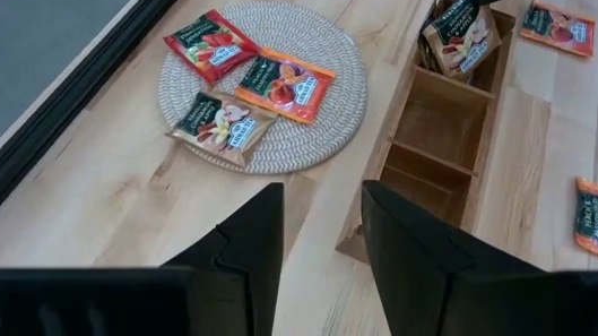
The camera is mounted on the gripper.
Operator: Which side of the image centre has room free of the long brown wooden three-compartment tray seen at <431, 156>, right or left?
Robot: left
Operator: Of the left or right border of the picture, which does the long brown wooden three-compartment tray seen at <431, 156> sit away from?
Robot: left
